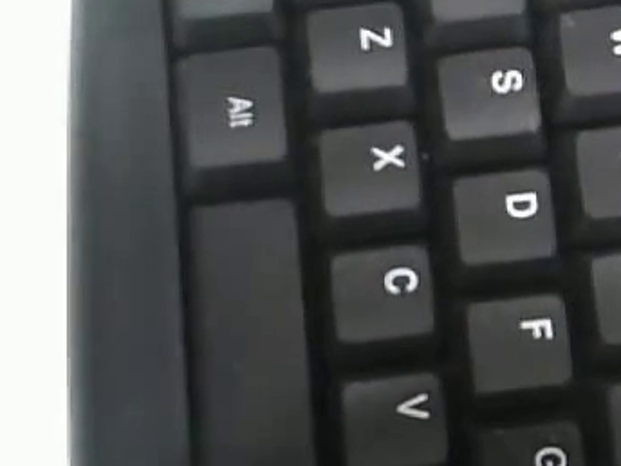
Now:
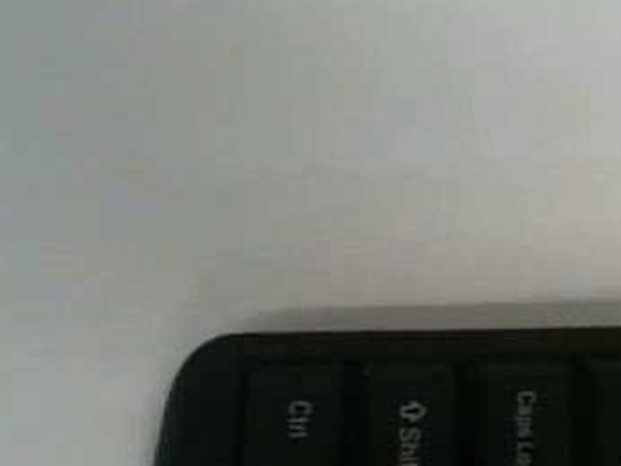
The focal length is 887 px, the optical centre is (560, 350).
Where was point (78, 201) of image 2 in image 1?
out of view
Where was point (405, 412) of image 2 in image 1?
out of view
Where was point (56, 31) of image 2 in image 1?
out of view
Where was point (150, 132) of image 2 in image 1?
out of view
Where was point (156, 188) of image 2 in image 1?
out of view
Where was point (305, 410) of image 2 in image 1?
out of view
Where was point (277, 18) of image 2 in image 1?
out of view
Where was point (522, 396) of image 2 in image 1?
out of view
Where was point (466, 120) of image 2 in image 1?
out of view
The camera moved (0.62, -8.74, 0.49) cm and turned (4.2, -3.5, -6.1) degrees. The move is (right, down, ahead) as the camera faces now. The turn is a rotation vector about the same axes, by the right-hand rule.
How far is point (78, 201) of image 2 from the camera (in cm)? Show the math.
Same point in image 1: out of view, so can't triangulate
Estimated depth ≈ 17.2 cm
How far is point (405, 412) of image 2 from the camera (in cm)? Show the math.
Same point in image 1: out of view, so can't triangulate
Estimated depth ≈ 14.3 cm
